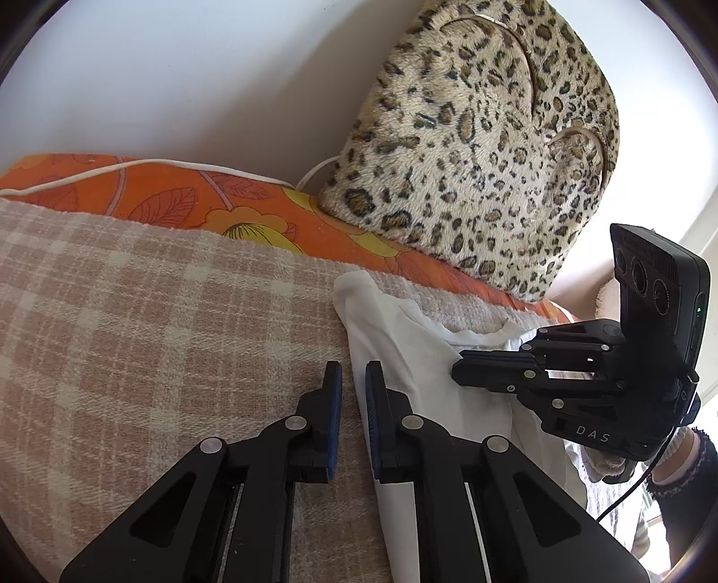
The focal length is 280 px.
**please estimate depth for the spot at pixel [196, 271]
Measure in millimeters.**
127 millimetres

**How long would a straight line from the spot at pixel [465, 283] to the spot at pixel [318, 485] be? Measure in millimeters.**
239 millimetres

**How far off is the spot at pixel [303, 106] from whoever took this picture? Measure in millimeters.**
229 millimetres

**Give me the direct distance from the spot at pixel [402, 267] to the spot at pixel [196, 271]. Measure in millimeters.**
161 millimetres

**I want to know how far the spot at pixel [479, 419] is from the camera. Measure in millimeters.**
150 millimetres

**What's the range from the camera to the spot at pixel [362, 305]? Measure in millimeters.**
146 millimetres

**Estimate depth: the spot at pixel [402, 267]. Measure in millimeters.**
229 millimetres

